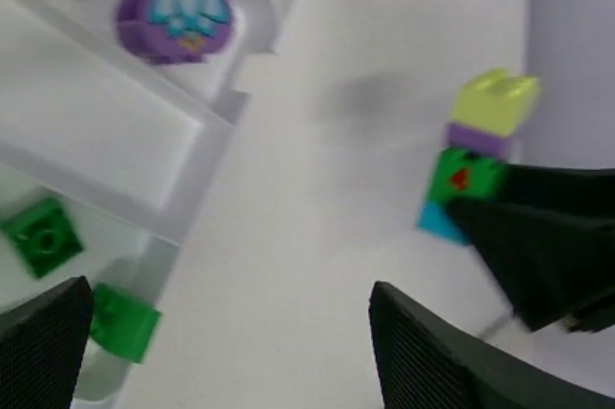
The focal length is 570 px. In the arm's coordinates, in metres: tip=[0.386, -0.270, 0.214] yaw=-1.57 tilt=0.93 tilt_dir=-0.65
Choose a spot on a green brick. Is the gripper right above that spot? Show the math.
Green brick: at (41, 231)
Going straight down, the gripper lands at: (5, 193)
Error right in the image ≈ 0.012 m
Error up in the image ≈ -0.019 m
Image right, in the arm's axes = (cos(yaw), sin(yaw)) = (cos(-1.57), sin(-1.57)) = (0.001, -1.000)
Image up, in the arm's axes = (-sin(yaw), cos(yaw)) = (1.000, 0.001)
Move = error right · image right + error up · image up = 0.012 · (0.001, -1.000) + (-0.019) · (1.000, 0.001) = (-0.019, -0.012) m
Target = tip + move = (0.386, -0.270) + (-0.019, -0.012) = (0.367, -0.282) m
Distance to move = √((-0.019)² + (-0.012)²) = 0.022 m
Lined up (within 0.02 m)? 0.022 ≥ 0.02, so no
